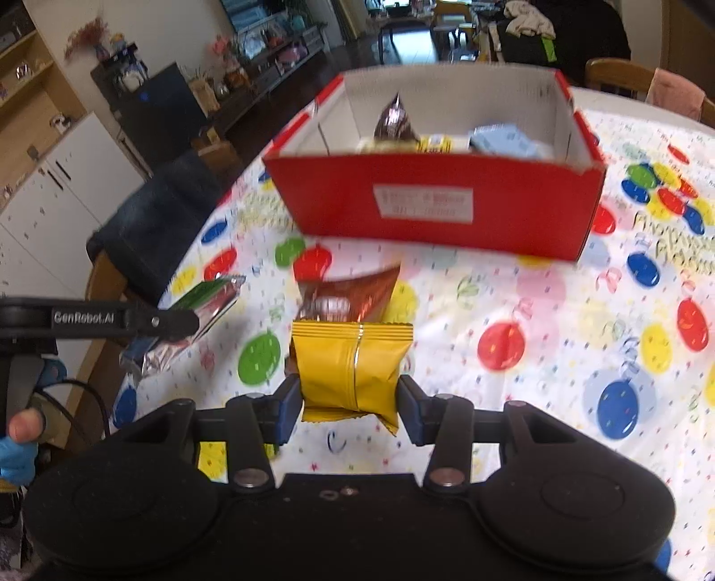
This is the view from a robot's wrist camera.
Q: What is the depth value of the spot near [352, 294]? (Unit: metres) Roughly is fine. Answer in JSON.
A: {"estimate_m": 0.24}
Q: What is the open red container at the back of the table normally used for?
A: Holding or storing things
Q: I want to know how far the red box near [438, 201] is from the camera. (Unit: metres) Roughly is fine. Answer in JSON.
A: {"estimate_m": 0.25}
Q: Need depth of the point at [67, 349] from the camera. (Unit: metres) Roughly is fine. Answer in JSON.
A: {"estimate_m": 1.32}
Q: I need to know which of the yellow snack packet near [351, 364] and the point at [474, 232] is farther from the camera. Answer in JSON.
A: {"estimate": "point at [474, 232]"}
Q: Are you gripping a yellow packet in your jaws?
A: Yes, a yellow packet is held between your jaws.
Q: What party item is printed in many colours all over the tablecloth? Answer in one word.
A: Balloons
